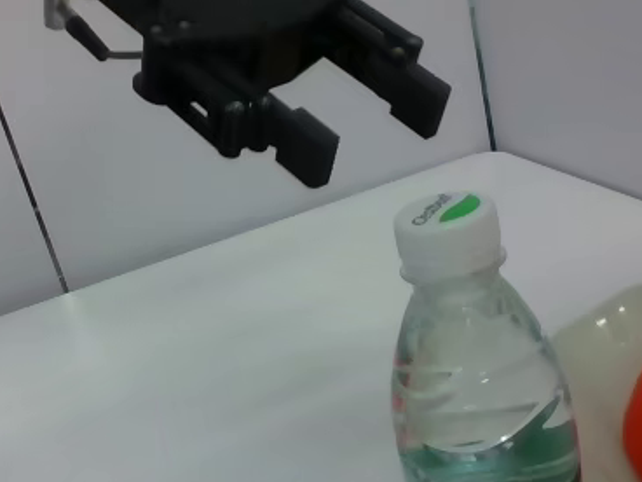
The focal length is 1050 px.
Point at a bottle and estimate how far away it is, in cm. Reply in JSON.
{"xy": [485, 432], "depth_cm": 34.0}
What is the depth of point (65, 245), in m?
0.873
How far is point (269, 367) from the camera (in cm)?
66.4
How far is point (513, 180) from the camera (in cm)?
86.2
